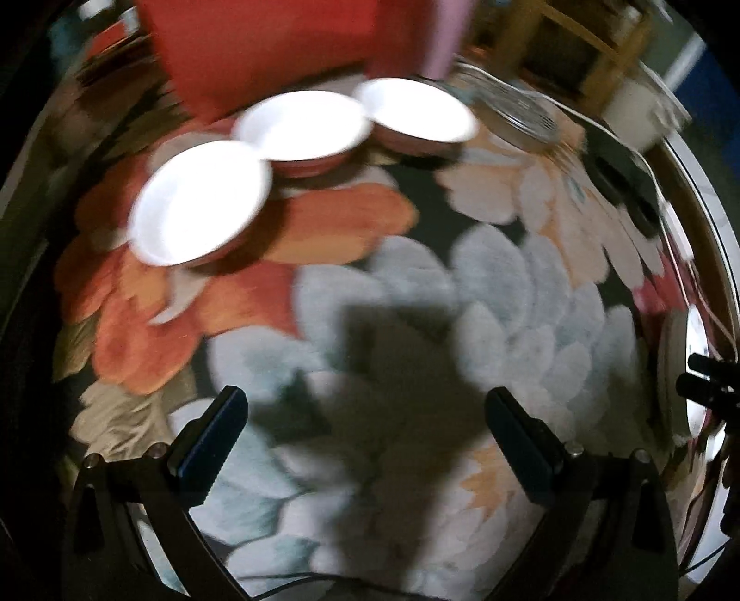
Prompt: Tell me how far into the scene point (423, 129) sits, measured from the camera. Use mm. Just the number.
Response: 251

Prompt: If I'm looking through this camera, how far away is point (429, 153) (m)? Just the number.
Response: 0.230

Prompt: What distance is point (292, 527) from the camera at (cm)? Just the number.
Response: 14.8

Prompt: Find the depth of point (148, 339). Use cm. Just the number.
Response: 17.3

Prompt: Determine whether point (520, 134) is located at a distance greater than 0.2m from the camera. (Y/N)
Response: Y

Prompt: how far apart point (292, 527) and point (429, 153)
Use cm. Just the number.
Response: 32.4

